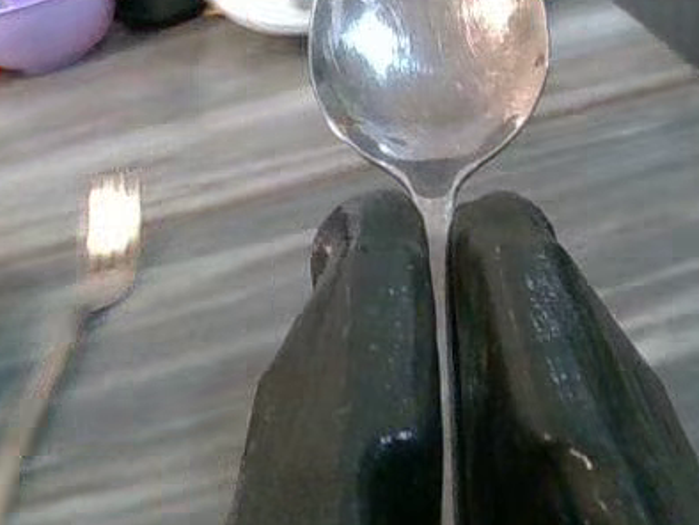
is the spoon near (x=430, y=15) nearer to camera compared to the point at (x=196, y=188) yep
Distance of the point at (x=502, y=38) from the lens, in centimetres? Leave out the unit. 11.6
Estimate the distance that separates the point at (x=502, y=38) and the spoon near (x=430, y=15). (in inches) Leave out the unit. 0.5
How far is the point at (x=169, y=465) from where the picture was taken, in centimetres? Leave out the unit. 20.4
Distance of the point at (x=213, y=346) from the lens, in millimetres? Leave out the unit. 243
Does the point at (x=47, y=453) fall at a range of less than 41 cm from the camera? yep
